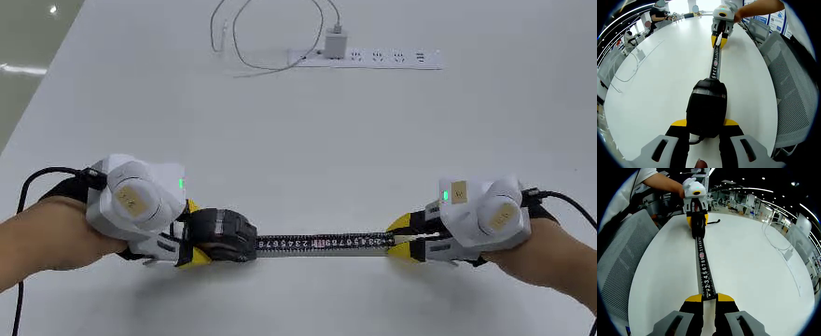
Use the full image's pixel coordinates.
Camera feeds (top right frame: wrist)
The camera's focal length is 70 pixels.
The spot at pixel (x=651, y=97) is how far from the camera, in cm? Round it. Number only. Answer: 18
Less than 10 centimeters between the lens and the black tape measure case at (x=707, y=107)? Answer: Yes.
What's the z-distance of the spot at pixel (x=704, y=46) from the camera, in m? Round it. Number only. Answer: 0.29
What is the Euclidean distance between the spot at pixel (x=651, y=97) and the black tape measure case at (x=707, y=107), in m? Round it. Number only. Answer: 0.20
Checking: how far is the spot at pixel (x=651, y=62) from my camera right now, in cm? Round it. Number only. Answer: 26
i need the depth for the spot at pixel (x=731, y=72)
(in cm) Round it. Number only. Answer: 21
